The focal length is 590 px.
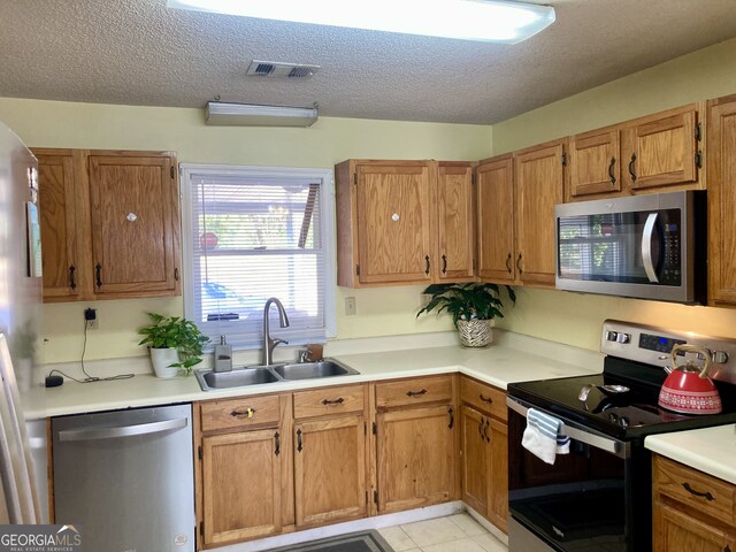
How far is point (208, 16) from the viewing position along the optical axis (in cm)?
206

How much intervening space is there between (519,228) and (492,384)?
88cm

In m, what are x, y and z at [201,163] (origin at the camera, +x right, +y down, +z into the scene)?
(-0.96, -0.65, 3.40)

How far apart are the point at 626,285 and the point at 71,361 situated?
2797 mm

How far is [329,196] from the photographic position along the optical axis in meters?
3.69

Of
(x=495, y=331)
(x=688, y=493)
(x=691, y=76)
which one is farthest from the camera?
(x=495, y=331)

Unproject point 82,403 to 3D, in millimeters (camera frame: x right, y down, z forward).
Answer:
(-1304, 580, 2680)

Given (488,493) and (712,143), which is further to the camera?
(488,493)

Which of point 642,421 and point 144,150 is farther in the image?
point 144,150

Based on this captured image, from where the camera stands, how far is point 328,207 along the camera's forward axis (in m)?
3.70

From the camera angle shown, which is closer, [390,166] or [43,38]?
[43,38]

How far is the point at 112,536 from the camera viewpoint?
2.69m

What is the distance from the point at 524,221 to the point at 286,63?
4.88 ft

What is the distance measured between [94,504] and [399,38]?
2420mm

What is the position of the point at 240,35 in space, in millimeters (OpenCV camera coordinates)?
(-487, -923, 2250)

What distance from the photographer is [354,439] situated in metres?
3.17

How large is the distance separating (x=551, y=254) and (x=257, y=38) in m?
1.73

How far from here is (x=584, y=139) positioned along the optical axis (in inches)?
107

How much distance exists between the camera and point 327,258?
3.71m

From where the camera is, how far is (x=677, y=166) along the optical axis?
7.37ft

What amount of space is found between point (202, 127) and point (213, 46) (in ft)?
3.60

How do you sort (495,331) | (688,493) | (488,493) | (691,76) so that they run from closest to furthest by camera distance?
(688,493), (691,76), (488,493), (495,331)

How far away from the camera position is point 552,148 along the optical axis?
2924mm
